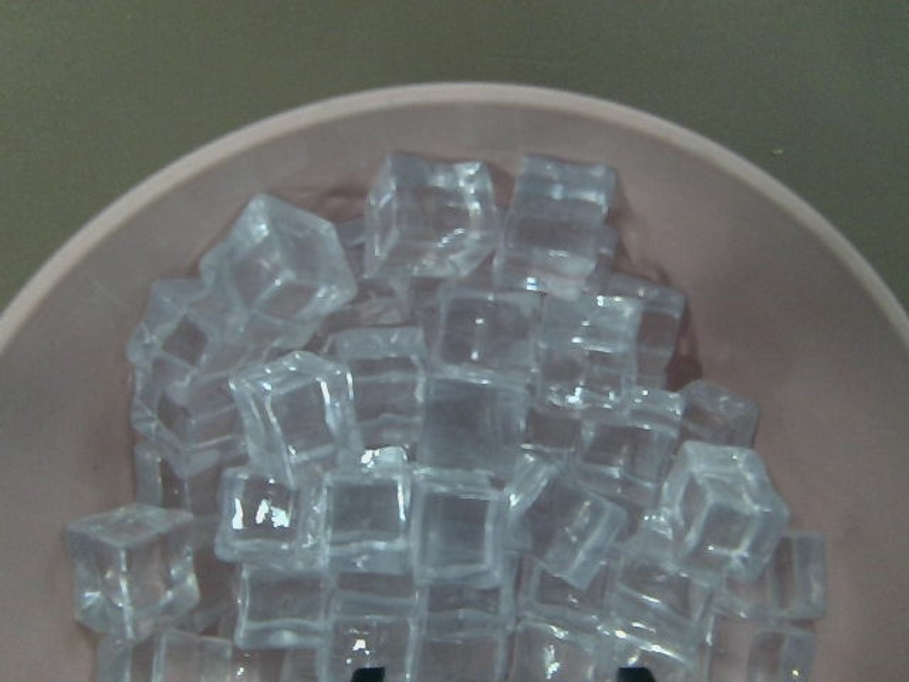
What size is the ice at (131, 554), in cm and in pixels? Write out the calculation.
True size ≈ 2.9 cm
Endpoints: (127, 506), (139, 638)
Size in pixels = √((139 - 127)² + (638 - 506)²) = 133 px
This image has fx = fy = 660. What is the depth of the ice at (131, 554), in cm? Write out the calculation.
Distance from the camera = focal length × true size / size in pixels = 660 × 2.9 / 133 = 14.4 cm
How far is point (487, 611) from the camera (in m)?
0.159
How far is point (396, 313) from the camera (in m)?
0.160
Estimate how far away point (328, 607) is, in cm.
16.0
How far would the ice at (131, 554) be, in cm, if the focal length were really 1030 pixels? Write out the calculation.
Distance from the camera = focal length × true size / size in pixels = 1030 × 2.9 / 133 = 22.5 cm
